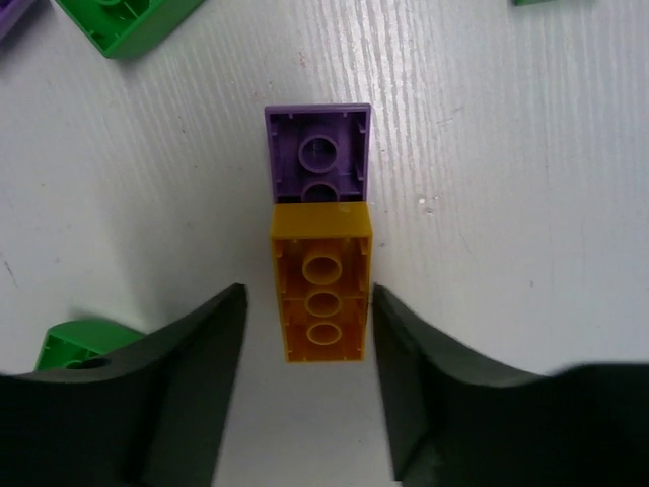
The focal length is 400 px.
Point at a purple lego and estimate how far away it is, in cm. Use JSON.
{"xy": [318, 142], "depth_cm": 13.0}
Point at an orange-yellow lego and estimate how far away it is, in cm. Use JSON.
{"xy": [320, 240], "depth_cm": 12.7}
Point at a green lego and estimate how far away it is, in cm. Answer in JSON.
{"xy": [125, 27], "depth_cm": 13.2}
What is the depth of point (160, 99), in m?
0.150
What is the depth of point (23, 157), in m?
0.155
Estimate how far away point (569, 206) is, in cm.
16.3
